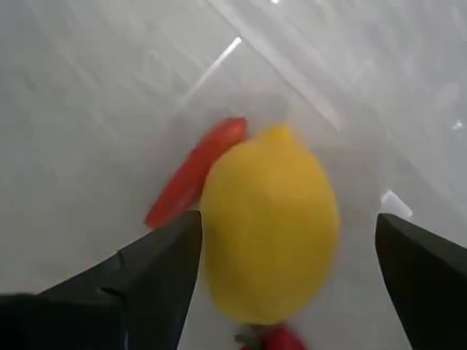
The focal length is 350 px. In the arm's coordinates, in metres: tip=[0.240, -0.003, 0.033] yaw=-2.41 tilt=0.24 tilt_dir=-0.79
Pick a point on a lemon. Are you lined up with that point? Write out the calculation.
Lemon: pixel (268, 221)
Going straight down, the gripper lands at: (291, 223)
Error right in the image ≈ -0.007 m
Error up in the image ≈ 0.001 m
Image right, in the arm's axes = (cos(yaw), sin(yaw)) = (cos(-2.41), sin(-2.41)) = (-0.744, -0.668)
Image up, in the arm's axes = (-sin(yaw), cos(yaw)) = (0.668, -0.744)
Move = error right · image right + error up · image up = -0.007 · (-0.744, -0.668) + 0.001 · (0.668, -0.744) = (0.006, 0.004) m
Target = tip + move = (0.240, -0.003) + (0.006, 0.004) = (0.246, 0.001) m
Length of the move = √(0.006² + 0.004²) = 0.007 m
Lined up (within 0.02 m)? 0.007 < 0.02, so yes
